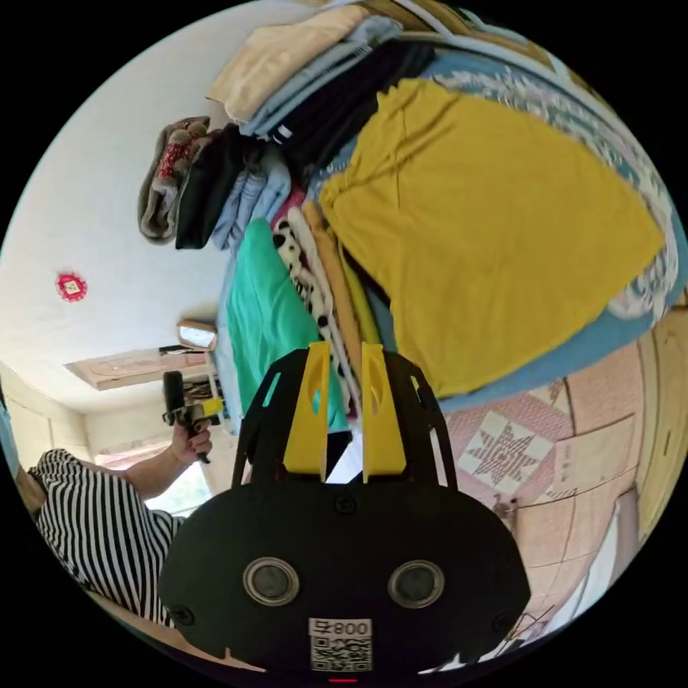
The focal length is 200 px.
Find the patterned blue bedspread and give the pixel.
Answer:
(572,351)

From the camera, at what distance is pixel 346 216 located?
17.5cm

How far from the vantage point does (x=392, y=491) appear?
4.7 centimetres

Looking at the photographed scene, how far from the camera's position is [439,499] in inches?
1.73

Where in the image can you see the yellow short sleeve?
(486, 236)
